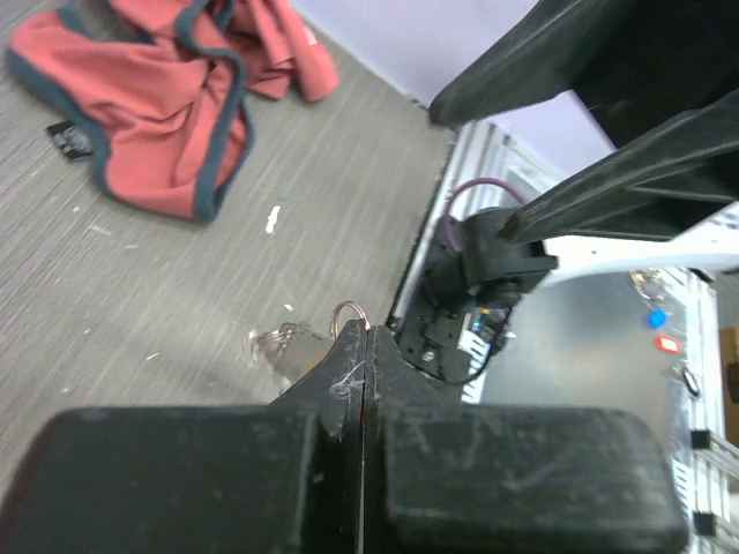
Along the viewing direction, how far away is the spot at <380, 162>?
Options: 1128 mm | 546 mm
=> 546 mm
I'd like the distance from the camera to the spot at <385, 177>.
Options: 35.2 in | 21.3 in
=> 21.3 in
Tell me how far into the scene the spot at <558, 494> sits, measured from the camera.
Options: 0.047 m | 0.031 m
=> 0.031 m
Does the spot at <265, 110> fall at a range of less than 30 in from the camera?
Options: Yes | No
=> Yes
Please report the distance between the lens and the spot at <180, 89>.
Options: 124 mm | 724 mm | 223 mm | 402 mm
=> 402 mm
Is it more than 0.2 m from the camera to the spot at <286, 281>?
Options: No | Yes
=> Yes
